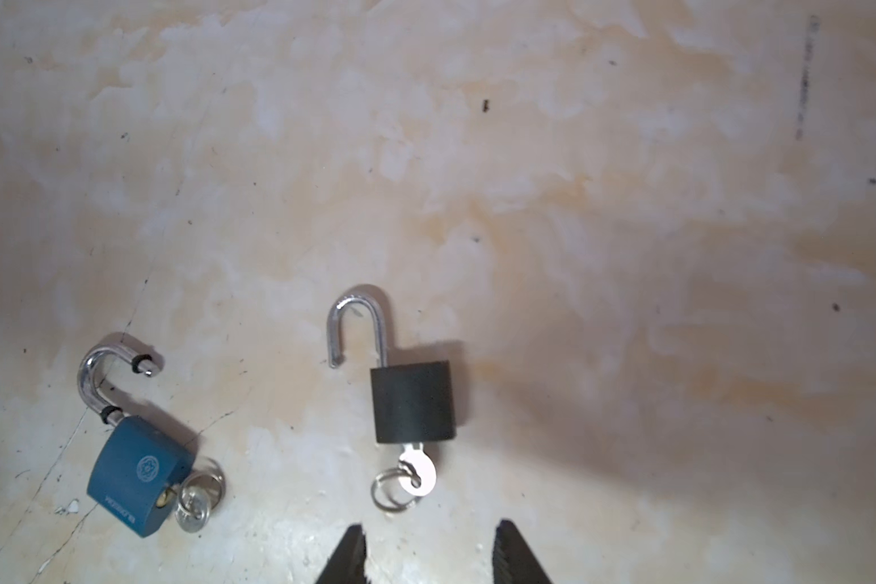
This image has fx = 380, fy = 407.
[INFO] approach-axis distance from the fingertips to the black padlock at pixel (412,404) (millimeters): 56
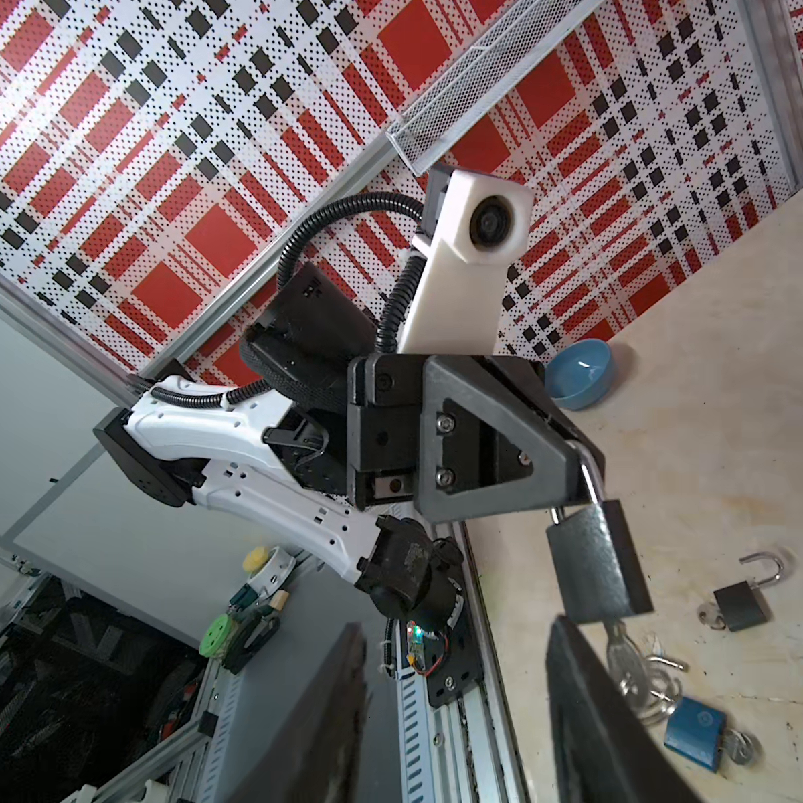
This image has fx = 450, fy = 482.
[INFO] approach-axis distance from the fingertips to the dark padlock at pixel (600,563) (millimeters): 28
